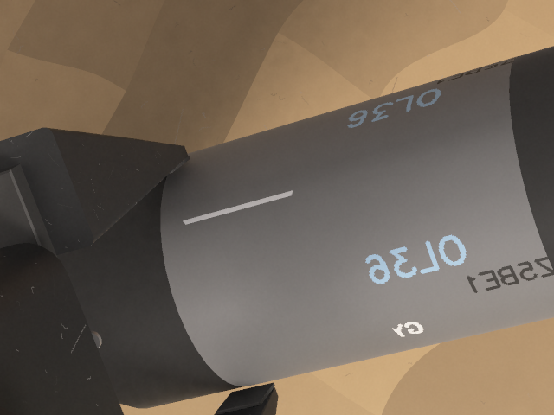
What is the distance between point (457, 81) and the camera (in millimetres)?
434

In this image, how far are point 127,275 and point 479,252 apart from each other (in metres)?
0.107

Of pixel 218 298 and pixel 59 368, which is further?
pixel 218 298

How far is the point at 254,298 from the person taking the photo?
1.442 ft

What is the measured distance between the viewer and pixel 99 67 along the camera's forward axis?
0.571 meters

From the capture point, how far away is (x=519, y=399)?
56.1 centimetres

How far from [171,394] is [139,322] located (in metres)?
0.033

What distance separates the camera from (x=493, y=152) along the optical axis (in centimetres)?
41.0

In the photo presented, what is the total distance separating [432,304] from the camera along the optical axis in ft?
1.402

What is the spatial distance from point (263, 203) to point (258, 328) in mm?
37

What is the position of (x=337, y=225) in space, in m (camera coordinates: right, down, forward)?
(0.017, 0.005, 0.427)

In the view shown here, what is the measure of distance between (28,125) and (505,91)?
0.713 feet

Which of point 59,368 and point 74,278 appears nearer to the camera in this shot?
point 59,368

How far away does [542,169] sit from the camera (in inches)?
15.91

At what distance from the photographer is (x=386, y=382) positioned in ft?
1.841

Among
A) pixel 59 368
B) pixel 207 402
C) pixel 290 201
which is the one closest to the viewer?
pixel 59 368

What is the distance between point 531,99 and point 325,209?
0.065 meters

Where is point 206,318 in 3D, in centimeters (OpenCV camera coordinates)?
(-2.1, 3.3, 44.7)

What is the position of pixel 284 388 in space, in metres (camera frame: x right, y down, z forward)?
(0.003, 0.067, 0.561)

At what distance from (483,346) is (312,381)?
64mm

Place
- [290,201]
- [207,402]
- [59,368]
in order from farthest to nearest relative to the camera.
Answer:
[207,402]
[290,201]
[59,368]

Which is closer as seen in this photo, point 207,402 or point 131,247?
point 131,247

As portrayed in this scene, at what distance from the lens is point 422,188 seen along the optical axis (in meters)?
0.417
